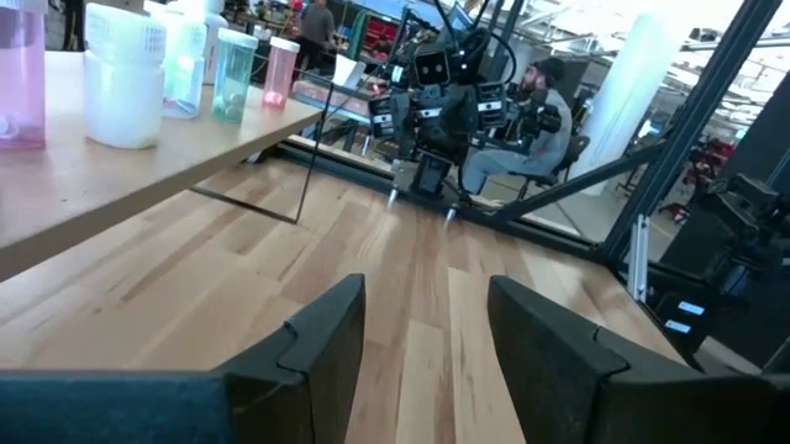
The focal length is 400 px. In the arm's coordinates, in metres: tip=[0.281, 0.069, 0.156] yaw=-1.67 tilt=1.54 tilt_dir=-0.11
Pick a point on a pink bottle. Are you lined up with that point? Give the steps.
Pink bottle: at (22, 110)
Where the gripper would land if lowered straight down: below the image
Error right in the image ≈ -0.173 m
Error up in the image ≈ 0.077 m
Image right, in the arm's axes = (cos(yaw), sin(yaw)) = (cos(-1.67), sin(-1.67)) = (-0.099, -0.995)
Image up, in the arm's axes = (-sin(yaw), cos(yaw)) = (0.995, -0.099)
Move = error right * image right + error up * image up = -0.173 * (-0.099, -0.995) + 0.077 * (0.995, -0.099) = (0.094, 0.165) m
New position = tip + move = (0.281, 0.069) + (0.094, 0.165) = (0.375, 0.234) m
Distance to move = sqrt(0.094^2 + 0.165^2) = 0.190 m
Lined up (within 0.02 m)? 0.190 >= 0.02, so no
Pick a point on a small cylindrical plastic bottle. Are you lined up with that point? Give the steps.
Small cylindrical plastic bottle: at (125, 35)
Where the gripper would land if lowered straight down: below the image
Error right in the image ≈ -0.148 m
Error up in the image ≈ 0.102 m
Image right, in the arm's axes = (cos(yaw), sin(yaw)) = (cos(-1.67), sin(-1.67)) = (-0.099, -0.995)
Image up, in the arm's axes = (-sin(yaw), cos(yaw)) = (0.995, -0.099)
Move = error right * image right + error up * image up = -0.148 * (-0.099, -0.995) + 0.102 * (0.995, -0.099) = (0.116, 0.137) m
New position = tip + move = (0.281, 0.069) + (0.116, 0.137) = (0.397, 0.206) m
Distance to move = sqrt(0.116^2 + 0.137^2) = 0.180 m
Lined up (within 0.02 m)? 0.180 >= 0.02, so no
